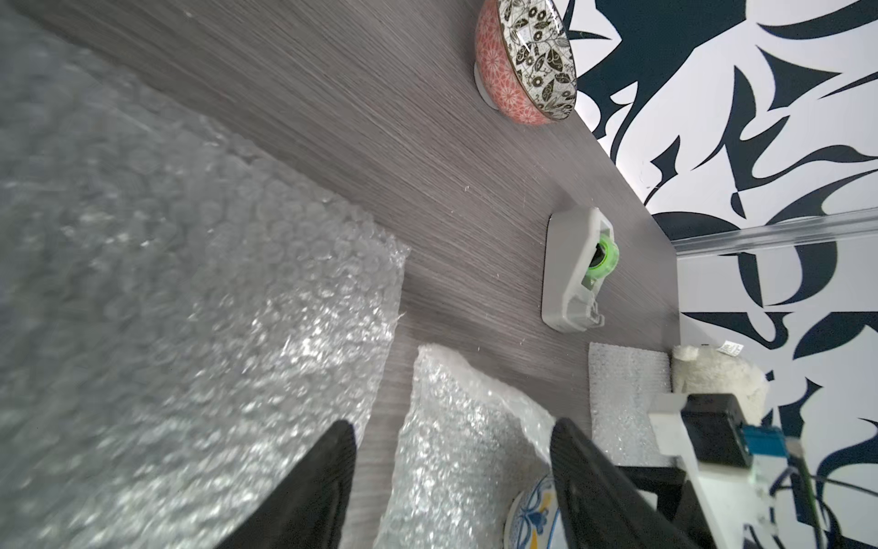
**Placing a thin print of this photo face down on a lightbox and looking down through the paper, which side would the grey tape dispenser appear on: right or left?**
Left

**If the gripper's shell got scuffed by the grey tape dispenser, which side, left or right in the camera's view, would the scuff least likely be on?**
Left

